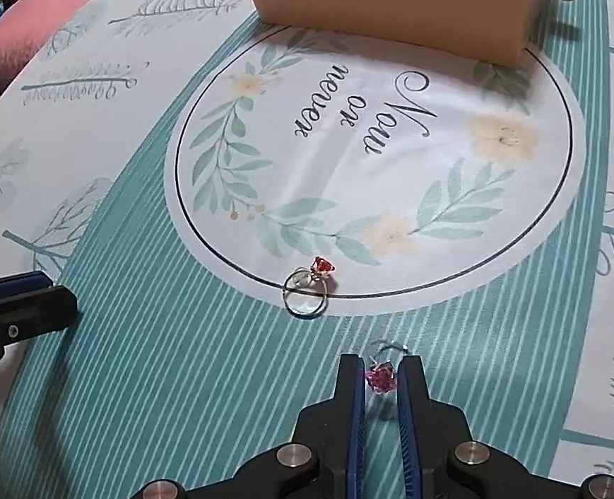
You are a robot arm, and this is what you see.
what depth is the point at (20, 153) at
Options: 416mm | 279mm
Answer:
279mm
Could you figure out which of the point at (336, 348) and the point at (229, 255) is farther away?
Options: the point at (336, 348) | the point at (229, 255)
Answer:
the point at (229, 255)
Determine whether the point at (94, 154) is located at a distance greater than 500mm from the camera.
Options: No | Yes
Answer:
No
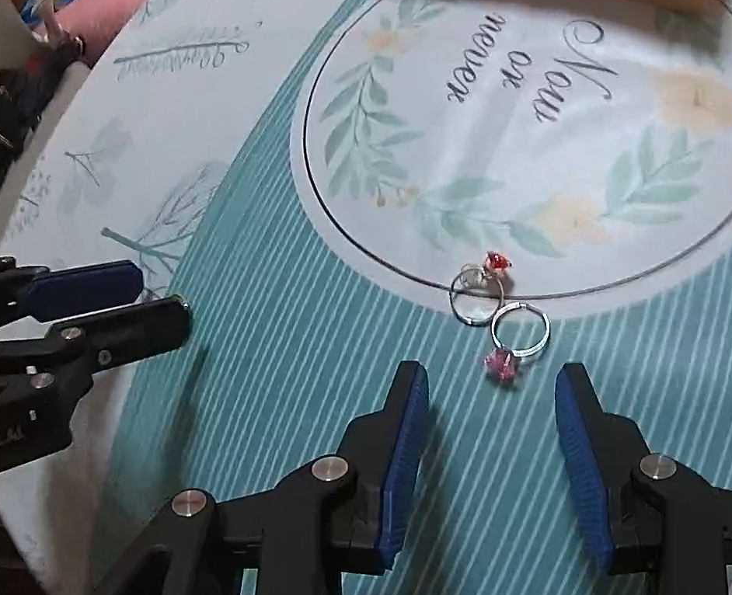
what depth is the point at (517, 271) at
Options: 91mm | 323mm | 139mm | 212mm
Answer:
139mm
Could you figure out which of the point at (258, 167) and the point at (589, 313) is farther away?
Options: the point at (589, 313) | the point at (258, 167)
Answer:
the point at (258, 167)
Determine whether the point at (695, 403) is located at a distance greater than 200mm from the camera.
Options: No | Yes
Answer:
No
